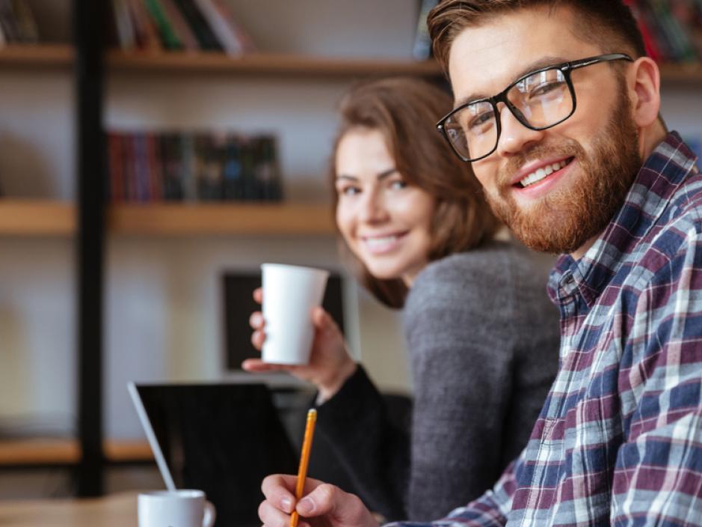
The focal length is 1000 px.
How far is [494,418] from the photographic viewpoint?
1.42 meters

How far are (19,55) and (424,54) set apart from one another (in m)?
1.26

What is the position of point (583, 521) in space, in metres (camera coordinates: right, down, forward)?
(0.19, 0.21, 0.82)

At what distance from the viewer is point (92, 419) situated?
3.01 meters

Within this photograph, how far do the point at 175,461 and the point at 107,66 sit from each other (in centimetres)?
207

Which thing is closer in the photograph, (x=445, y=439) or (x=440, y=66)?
(x=440, y=66)

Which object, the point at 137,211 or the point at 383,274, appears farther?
the point at 137,211

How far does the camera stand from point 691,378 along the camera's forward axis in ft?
2.39

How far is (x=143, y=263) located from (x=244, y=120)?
1.93 feet

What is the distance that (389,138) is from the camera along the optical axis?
69.2 inches

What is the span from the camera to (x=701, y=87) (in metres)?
3.54

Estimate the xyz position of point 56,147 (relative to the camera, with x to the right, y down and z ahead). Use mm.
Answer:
(-966, -381, 3298)

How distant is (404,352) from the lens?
3.46 metres

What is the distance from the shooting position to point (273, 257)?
340 centimetres

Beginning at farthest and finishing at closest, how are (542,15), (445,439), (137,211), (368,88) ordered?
(137,211), (368,88), (445,439), (542,15)

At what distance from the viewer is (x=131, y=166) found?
3.11m

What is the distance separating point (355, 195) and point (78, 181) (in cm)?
144

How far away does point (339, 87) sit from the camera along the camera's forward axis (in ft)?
11.2

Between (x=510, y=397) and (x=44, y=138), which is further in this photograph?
(x=44, y=138)

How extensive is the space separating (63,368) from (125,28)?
1114mm

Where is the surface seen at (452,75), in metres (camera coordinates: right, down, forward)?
(0.11, -0.21, 1.09)

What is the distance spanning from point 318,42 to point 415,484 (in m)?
2.26

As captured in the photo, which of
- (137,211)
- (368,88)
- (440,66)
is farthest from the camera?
(137,211)
